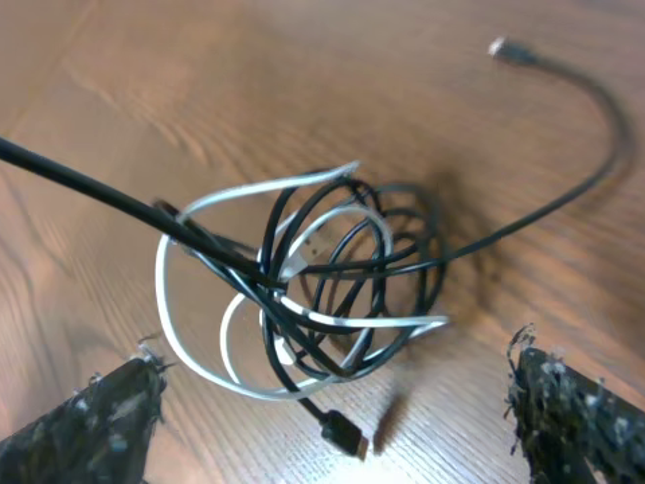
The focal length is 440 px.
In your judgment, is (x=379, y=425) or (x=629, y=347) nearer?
(x=629, y=347)

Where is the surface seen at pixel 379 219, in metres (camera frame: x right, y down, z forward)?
(0.037, -0.015, 0.285)

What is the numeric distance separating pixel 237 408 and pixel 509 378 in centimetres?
18.3

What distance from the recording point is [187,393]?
33.5 cm

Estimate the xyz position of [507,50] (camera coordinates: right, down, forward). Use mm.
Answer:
(126, -131, 295)

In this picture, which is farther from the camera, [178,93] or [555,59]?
[178,93]

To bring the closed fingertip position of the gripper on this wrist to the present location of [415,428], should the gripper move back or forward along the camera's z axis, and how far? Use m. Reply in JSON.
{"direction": "forward", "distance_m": 0.147}

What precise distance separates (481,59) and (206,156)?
26.0 centimetres

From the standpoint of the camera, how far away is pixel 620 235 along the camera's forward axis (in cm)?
22.3

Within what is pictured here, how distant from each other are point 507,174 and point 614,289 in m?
0.09

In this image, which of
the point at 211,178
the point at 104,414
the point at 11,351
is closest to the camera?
the point at 104,414

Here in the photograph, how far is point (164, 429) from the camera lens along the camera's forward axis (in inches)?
13.15

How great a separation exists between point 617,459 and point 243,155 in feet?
1.22

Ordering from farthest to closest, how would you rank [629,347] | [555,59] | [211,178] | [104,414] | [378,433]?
[211,178] → [555,59] → [378,433] → [629,347] → [104,414]

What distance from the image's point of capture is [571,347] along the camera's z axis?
0.22 m

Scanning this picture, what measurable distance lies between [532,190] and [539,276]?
2.06 inches

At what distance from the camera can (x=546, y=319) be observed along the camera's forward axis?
8.95 inches

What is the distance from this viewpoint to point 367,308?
0.28 meters

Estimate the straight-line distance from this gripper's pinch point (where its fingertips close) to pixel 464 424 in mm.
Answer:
166

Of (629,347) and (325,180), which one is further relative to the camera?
(325,180)

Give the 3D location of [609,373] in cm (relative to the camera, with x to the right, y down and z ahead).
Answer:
(13.7, 6.3, 20.6)

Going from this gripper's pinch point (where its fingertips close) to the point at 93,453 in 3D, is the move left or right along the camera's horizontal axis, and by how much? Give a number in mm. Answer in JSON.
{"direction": "left", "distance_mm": 43}

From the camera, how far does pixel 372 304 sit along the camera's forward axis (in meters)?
0.27

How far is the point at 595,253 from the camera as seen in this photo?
226mm

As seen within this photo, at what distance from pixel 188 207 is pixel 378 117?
0.18 metres

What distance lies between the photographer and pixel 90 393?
8.0cm

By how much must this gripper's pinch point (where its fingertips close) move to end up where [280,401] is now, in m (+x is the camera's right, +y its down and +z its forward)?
(-0.029, 0.072, 0.196)
